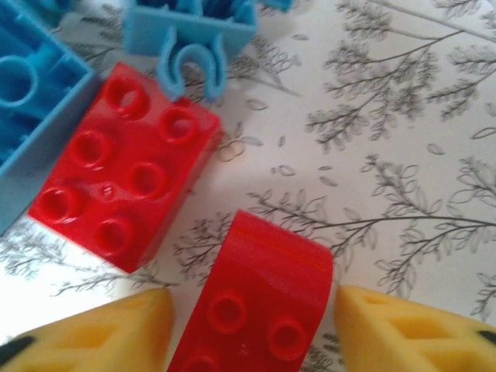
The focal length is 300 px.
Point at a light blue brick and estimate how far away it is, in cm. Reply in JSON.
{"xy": [31, 93], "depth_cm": 7.5}
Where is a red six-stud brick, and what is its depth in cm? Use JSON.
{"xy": [124, 186], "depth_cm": 7.8}
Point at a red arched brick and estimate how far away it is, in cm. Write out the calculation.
Pixel: (263, 294)
Edge pixels: (203, 289), (313, 338)
Size in the image = sqrt((313 - 203)**2 + (338 - 289)**2) = 120 px
Real size ~ 3.0 cm
Depth = focal length * real size / size in the image = 300 * 3.0 / 120 = 7.5 cm
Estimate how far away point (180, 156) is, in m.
0.078
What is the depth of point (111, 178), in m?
0.078
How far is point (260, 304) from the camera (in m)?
0.076
